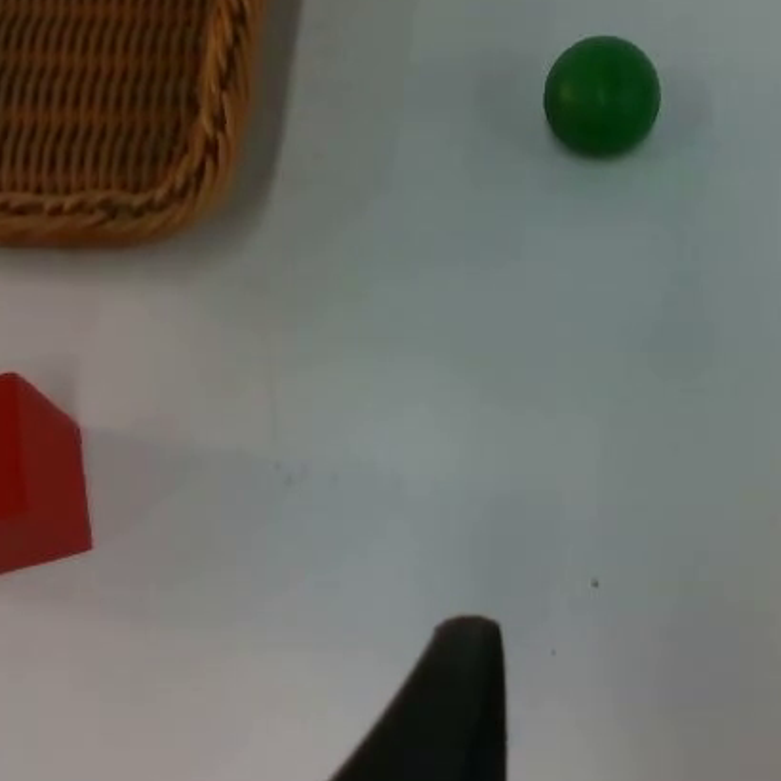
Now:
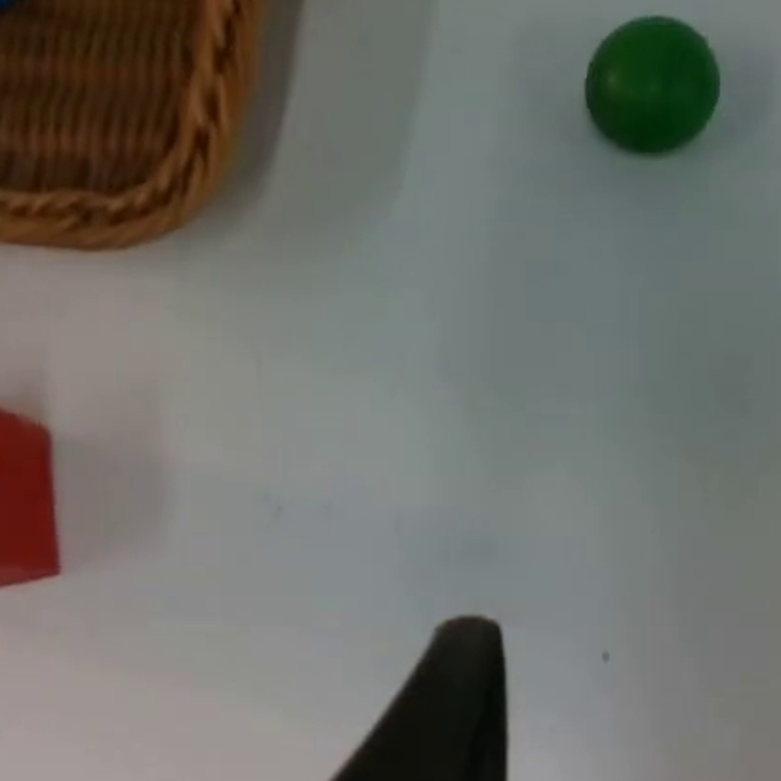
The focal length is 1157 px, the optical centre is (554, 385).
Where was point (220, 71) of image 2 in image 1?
[224, 90]
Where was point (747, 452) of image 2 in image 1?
[711, 399]
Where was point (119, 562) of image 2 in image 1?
[144, 534]
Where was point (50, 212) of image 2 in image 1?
[80, 209]
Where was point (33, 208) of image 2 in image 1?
[65, 207]
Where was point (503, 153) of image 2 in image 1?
[476, 167]
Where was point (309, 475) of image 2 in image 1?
[315, 446]
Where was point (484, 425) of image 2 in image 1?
[472, 393]
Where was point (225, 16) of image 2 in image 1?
[227, 47]
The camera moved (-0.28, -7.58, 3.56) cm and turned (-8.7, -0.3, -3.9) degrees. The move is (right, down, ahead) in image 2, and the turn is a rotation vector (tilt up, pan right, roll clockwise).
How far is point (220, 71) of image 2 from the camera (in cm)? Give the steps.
Same point in image 1: (224, 90)
Lens distortion: small
With the camera's turn undone = (224, 90) rotated by (8.7, 0.3, 3.9) degrees = (241, -129)
Disparity in y = -129 - 71 = -200 px
Pixels from centre = -129 - 385 = -514 px
Depth = (focal length * move down - pixels from centre * move ahead) / disparity = (1157 * (-7.58) - (-514) * 3.56) / (-200) = (-8770.06 - (-1829.84)) / (-200) = -6940.22 / (-200) = 34.7 cm
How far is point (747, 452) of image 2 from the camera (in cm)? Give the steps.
Same point in image 1: (711, 399)
Lens distortion: small
With the camera's turn undone = (711, 399) rotated by (8.7, 0.3, 3.9) degrees = (723, 233)
Disparity in y = 233 - 452 = -219 px
Pixels from centre = 233 - 385 = -152 px
Depth = (focal length * move down - pixels from centre * move ahead) / disparity = (1157 * (-7.58) - (-152) * 3.56) / (-219) = (-8770.06 - (-541.12)) / (-219) = -8228.94 / (-219) = 37.6 cm
